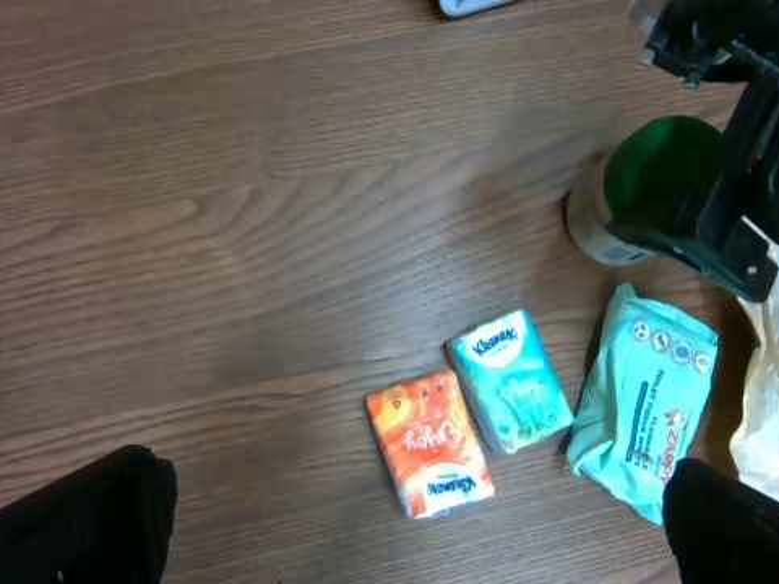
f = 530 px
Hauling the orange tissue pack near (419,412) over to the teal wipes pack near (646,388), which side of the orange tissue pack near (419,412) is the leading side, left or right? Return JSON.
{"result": "right"}

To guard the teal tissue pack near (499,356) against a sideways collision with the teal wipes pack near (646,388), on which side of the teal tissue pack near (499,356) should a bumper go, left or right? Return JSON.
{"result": "right"}

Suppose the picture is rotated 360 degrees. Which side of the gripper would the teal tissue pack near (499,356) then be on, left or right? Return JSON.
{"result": "right"}

